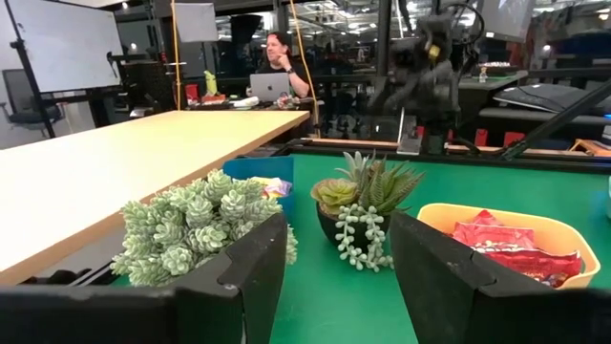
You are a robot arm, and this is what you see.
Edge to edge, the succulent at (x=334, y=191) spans 5.0 centimeters.
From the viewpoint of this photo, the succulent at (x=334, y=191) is 39.2 centimeters away.
